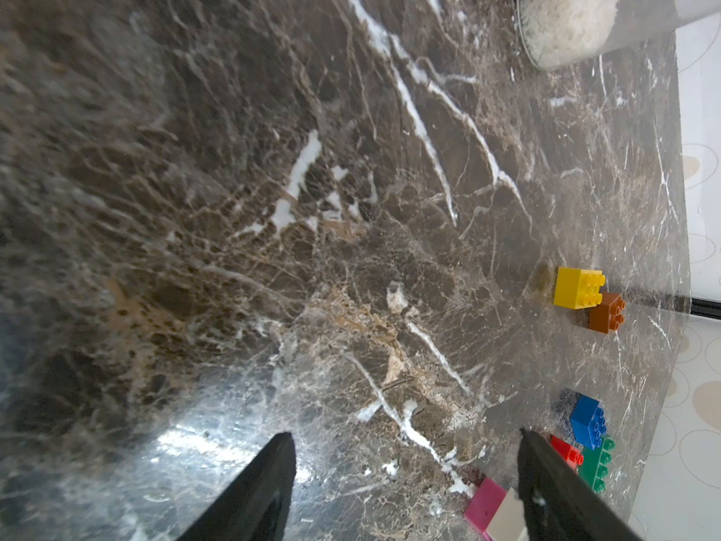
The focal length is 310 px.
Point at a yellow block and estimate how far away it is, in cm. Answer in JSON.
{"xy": [578, 284], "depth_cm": 25.8}
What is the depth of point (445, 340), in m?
0.189
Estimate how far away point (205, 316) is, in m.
0.107
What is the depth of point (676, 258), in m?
0.571
